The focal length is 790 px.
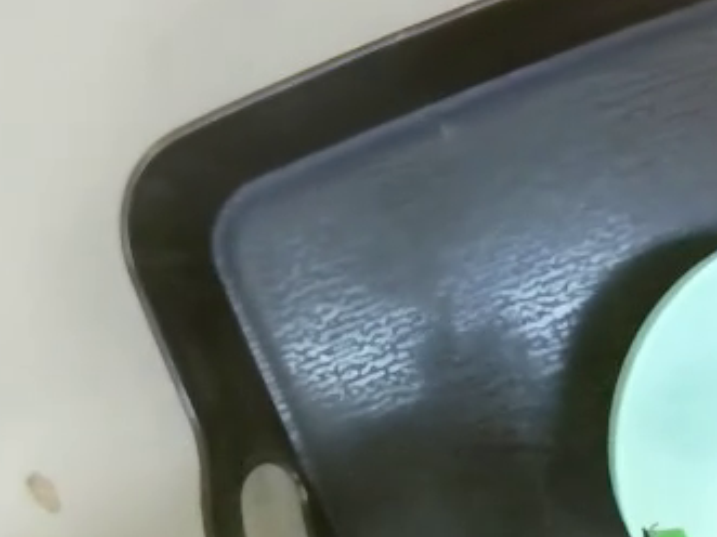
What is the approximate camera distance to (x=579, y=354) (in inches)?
9.78

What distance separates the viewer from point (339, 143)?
244 mm

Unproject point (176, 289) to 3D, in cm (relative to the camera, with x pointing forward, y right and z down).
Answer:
(23.9, -5.6, 0.6)

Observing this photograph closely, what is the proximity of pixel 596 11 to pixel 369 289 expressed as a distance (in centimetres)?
11.7

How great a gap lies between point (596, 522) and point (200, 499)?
13.3cm

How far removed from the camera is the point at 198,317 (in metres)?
0.24

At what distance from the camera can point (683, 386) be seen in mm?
208

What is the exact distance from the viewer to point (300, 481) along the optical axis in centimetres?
24.3

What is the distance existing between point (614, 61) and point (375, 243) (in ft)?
0.33

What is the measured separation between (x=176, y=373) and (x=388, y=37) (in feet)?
0.39

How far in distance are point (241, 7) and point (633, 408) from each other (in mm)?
171

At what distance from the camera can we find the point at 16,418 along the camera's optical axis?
23.8 centimetres

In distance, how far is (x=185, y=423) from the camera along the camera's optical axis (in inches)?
9.49

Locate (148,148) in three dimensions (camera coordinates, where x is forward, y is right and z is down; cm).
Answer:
(23.7, -6.6, -3.7)

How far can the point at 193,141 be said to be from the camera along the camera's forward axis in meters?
0.23

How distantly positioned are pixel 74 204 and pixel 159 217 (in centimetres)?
2.9

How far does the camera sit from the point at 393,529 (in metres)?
0.24

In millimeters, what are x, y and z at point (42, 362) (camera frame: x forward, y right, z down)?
(239, -102, 29)
